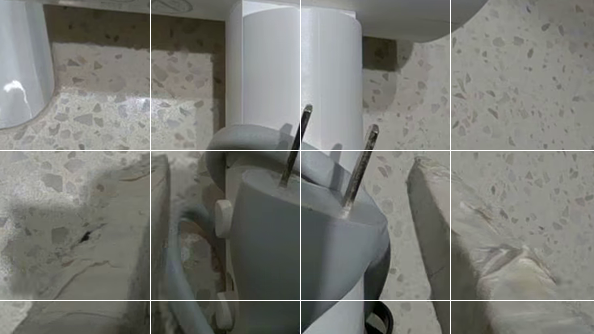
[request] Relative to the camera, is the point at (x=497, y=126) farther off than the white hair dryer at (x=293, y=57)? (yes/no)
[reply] Yes.
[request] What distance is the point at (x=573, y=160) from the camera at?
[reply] 21.5 cm.
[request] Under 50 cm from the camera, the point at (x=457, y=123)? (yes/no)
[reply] Yes.
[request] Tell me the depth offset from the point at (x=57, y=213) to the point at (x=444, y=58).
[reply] 5.9 cm.
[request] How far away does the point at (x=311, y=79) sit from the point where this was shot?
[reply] 13.2 cm.
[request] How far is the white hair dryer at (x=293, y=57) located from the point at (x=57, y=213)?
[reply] 7.9 cm.
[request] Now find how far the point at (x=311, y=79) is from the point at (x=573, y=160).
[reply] 13.5 cm.
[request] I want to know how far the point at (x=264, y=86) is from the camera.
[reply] 13.2 cm.
